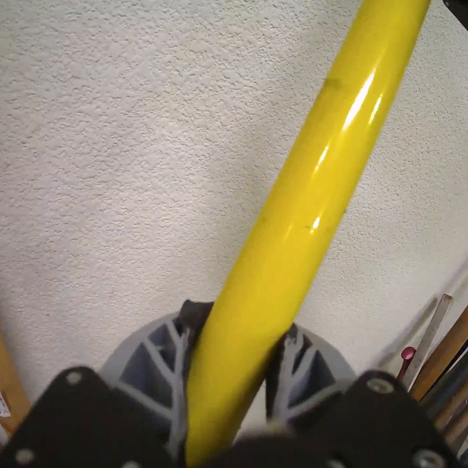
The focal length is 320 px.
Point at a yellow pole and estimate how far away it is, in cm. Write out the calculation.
Position in the image: (260, 299)
Endpoints: (281, 170), (348, 203)
Span in pixels = √((348 − 281)² + (203 − 170)²) = 75 px
Physical span ≈ 2.6 cm
Depth = focal length × physical span / span in pixels = 320 × 2.6 / 75 = 11.1 cm
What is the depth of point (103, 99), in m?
0.225
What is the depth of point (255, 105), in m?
0.273
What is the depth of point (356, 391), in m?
0.076
